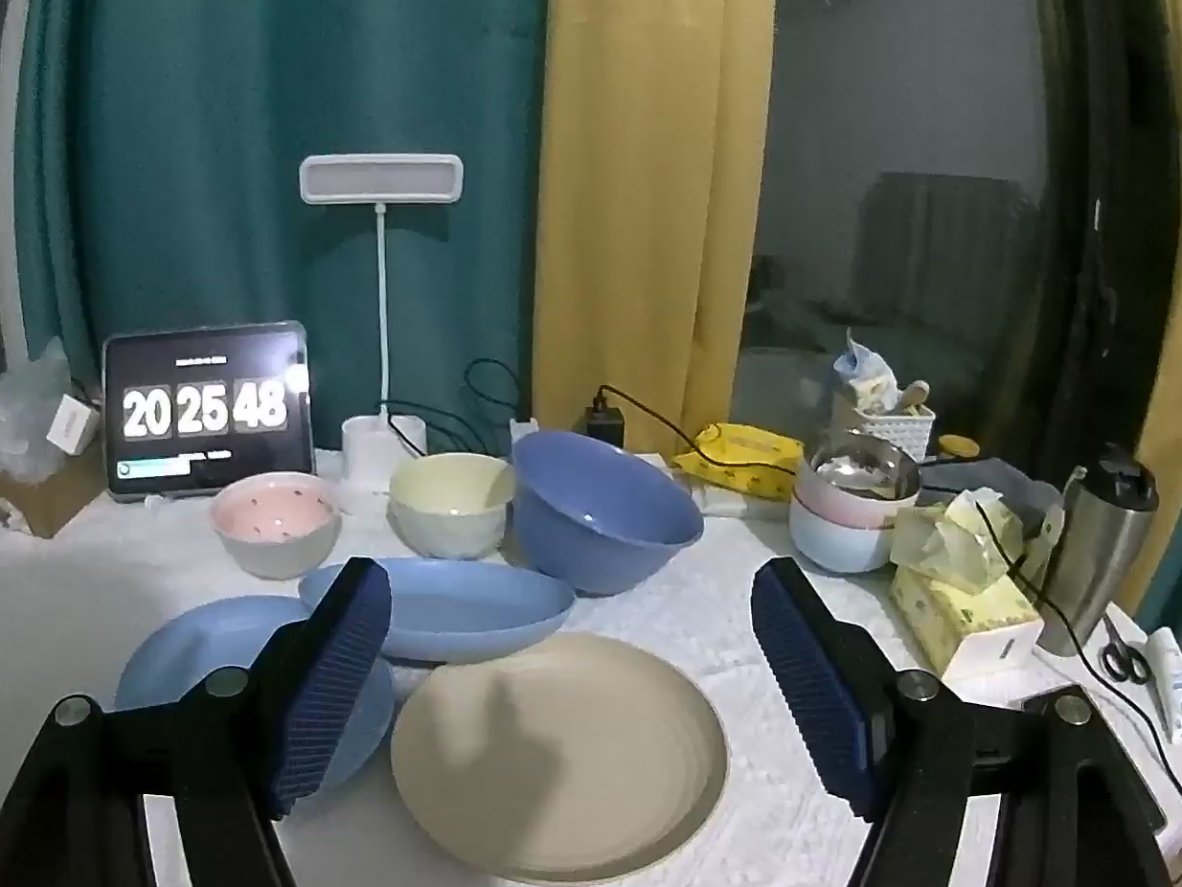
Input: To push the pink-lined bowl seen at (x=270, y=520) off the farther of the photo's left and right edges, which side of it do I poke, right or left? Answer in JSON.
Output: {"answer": "left"}
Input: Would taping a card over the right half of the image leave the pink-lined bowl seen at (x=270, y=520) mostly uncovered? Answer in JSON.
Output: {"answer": "yes"}
